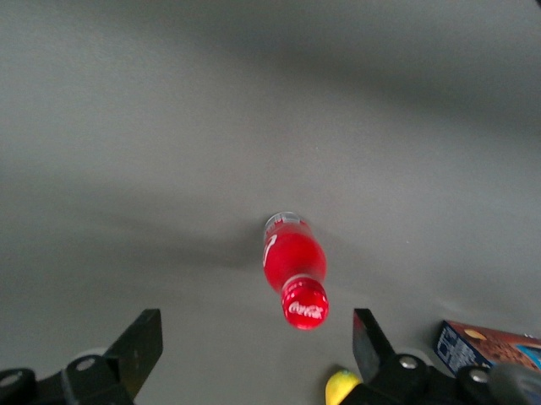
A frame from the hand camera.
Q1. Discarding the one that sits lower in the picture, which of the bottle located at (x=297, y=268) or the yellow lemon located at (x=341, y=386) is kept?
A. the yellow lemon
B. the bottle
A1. B. the bottle

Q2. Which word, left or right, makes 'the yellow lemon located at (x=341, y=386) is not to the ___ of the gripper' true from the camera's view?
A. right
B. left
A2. B. left

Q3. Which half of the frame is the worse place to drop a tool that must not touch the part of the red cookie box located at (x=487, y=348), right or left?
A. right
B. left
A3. A. right

